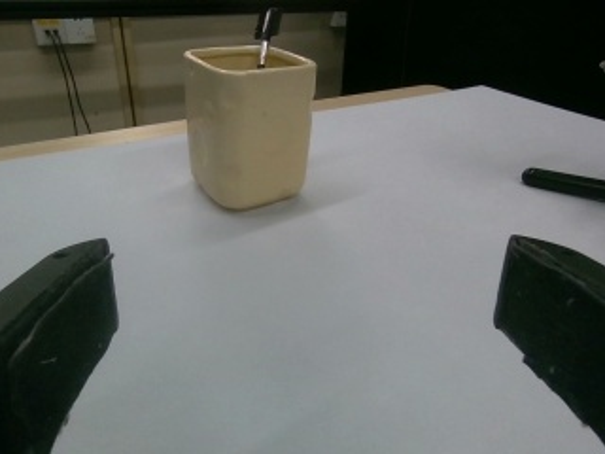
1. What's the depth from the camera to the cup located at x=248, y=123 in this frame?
I'd say 28.1 cm.
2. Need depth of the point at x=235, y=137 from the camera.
I'd estimate 28.3 cm.
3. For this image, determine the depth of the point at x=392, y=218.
The camera is 33.8 cm from the point at x=392, y=218.
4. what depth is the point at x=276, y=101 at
Estimated at 28.5 cm.
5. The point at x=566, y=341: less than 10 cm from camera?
Yes
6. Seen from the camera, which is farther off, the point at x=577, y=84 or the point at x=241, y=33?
The farther one is the point at x=241, y=33.
